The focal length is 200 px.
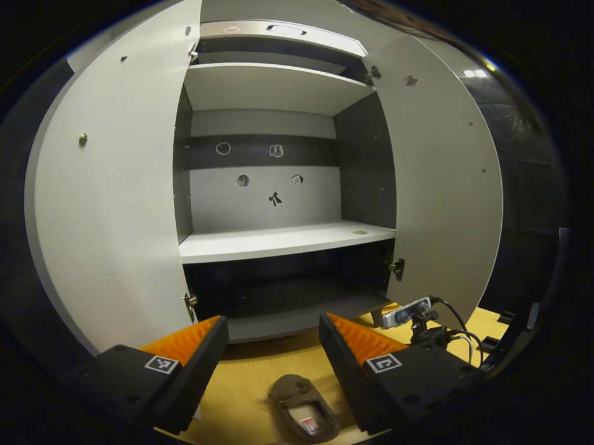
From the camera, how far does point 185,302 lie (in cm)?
25.0

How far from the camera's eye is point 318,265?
0.65m

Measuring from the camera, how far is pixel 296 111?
23.19 inches

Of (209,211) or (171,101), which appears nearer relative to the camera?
(171,101)

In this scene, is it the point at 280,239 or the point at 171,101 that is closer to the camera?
the point at 171,101

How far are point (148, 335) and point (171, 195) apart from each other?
22.6cm

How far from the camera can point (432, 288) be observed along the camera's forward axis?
32.5 cm

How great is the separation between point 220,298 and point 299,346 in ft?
0.83

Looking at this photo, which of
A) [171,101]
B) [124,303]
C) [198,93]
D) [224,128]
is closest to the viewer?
[124,303]

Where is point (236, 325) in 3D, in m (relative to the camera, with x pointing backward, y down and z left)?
(-0.346, 0.245, 0.121)

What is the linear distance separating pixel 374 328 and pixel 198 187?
2.317 feet

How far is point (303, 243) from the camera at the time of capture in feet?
1.24

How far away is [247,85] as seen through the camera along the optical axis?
1.296 feet

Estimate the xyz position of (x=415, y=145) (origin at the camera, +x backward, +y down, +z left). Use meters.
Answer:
(-0.344, -0.188, -0.263)

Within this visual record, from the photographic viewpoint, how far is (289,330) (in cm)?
34.0

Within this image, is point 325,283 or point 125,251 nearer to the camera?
point 125,251

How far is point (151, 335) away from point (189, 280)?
18.0 centimetres

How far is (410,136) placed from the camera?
13.82 inches

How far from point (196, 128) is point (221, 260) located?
491mm

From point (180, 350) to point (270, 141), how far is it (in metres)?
0.63

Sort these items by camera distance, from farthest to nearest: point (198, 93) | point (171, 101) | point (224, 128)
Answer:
point (224, 128), point (198, 93), point (171, 101)

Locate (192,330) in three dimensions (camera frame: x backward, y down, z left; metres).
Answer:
(-0.105, 0.086, 0.071)

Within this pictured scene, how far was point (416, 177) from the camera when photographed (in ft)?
1.19
